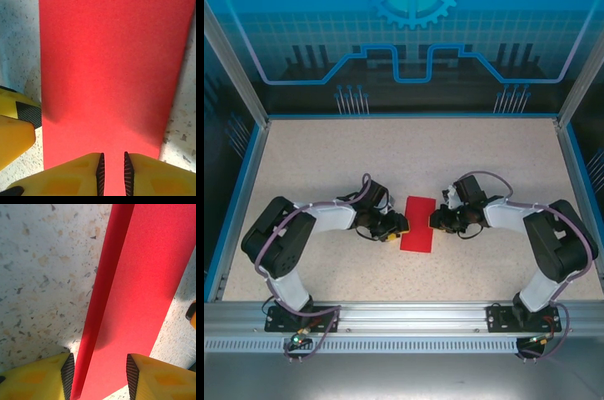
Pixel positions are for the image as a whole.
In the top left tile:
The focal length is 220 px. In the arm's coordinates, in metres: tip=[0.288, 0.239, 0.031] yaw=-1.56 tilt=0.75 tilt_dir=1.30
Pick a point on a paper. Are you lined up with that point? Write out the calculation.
Paper: at (116, 28)
Where the gripper would land if it went straight down: (145, 141)
Error right in the image ~ -0.017 m
Error up in the image ~ 0.054 m
Image right, in the arm's axes = (cos(yaw), sin(yaw)) = (cos(-1.56), sin(-1.56)) = (0.011, -1.000)
Image up, in the arm's axes = (-sin(yaw), cos(yaw)) = (1.000, 0.011)
Move = error right * image right + error up * image up = -0.017 * (0.011, -1.000) + 0.054 * (1.000, 0.011) = (0.054, 0.018) m
Target = tip + move = (0.288, 0.239) + (0.054, 0.018) = (0.342, 0.257) m
Distance to move = sqrt(0.054**2 + 0.018**2) = 0.057 m
Lined up (within 0.02 m)? 0.057 >= 0.02, so no
